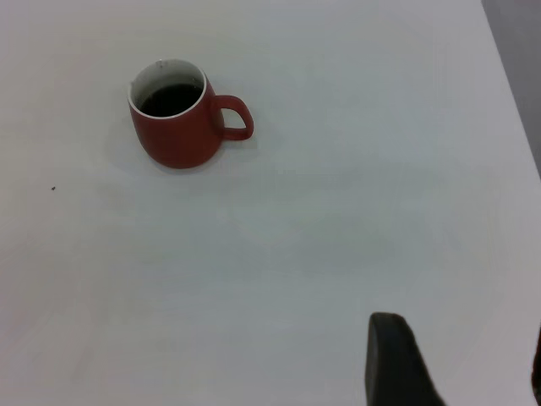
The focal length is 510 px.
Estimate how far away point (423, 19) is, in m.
0.664
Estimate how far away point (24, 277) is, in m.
0.516
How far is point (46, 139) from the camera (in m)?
0.598
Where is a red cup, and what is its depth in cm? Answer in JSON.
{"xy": [183, 139], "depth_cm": 52.6}
